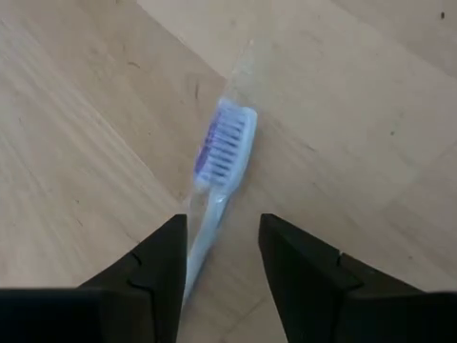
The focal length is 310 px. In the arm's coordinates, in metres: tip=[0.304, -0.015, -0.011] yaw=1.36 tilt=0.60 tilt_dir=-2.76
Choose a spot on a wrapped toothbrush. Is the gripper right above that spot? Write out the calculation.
Wrapped toothbrush: at (216, 176)
Where the gripper would land: (224, 225)
Gap right in the image ≈ -0.001 m
Gap up in the image ≈ 0.017 m
Image right, in the arm's axes = (cos(yaw), sin(yaw)) = (cos(1.36), sin(1.36)) = (0.209, 0.978)
Image up, in the arm's axes = (-sin(yaw), cos(yaw)) = (-0.978, 0.209)
Move = gap right × image right + gap up × image up = -0.001 × (0.209, 0.978) + 0.017 × (-0.978, 0.209) = (-0.017, 0.003) m
New position = tip + move = (0.304, -0.015) + (-0.017, 0.003) = (0.287, -0.012) m
Length of the move = √((-0.017)² + 0.003²) = 0.017 m
Lined up (within 0.02 m)? 0.017 < 0.02, so yes
